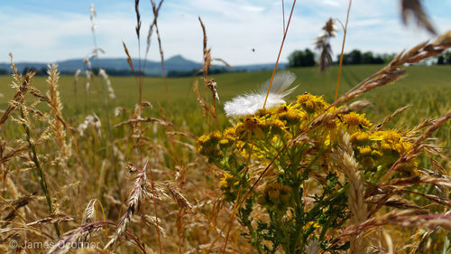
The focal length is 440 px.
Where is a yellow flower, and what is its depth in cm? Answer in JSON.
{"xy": [311, 102], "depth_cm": 30.3}
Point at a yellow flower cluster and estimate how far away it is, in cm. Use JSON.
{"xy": [287, 127], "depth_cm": 30.6}
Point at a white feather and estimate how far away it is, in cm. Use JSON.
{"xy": [260, 96], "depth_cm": 33.7}
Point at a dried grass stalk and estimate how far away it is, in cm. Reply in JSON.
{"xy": [57, 116], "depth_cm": 35.8}
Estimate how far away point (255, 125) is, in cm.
28.7
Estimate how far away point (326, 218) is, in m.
0.30
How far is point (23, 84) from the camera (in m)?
0.30
